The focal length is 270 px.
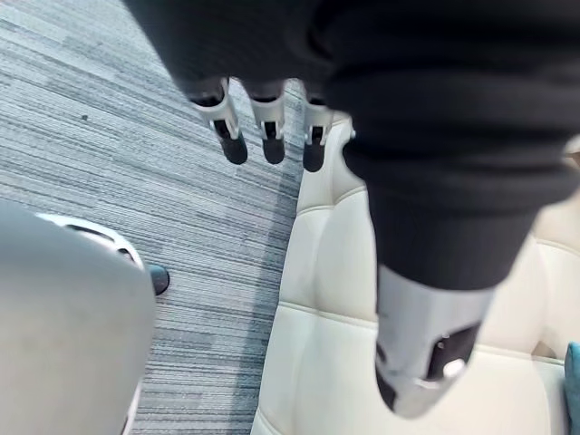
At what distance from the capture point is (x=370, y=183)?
0.06m

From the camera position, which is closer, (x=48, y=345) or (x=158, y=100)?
(x=48, y=345)

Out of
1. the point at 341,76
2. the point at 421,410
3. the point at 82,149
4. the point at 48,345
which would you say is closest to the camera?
the point at 341,76

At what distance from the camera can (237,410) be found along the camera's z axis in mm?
549

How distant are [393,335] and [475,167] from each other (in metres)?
0.05

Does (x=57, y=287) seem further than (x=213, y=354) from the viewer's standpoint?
No

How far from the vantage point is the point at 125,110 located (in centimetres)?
55.2

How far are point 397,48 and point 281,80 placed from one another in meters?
0.03

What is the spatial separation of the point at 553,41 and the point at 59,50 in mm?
762

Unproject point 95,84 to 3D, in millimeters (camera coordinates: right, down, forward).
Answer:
(-395, -277, 537)

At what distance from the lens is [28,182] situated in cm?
46.3

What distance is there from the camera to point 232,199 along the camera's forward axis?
0.61m

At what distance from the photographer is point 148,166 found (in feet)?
1.81

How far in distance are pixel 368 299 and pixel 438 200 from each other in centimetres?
26.2

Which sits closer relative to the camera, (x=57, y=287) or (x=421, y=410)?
(x=421, y=410)

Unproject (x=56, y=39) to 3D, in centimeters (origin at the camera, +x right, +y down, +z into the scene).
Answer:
(-46.6, -36.2, 52.3)

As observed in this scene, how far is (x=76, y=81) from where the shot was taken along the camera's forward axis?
0.52 meters

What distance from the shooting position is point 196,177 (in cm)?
58.8

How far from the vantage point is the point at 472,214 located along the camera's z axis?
0.05m

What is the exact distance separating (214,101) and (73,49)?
64.9cm

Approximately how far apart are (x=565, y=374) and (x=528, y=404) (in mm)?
92

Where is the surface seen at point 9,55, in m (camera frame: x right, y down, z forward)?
(-0.524, -0.310, 0.484)

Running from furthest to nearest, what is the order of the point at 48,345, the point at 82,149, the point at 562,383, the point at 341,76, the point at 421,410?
the point at 82,149 → the point at 562,383 → the point at 48,345 → the point at 421,410 → the point at 341,76
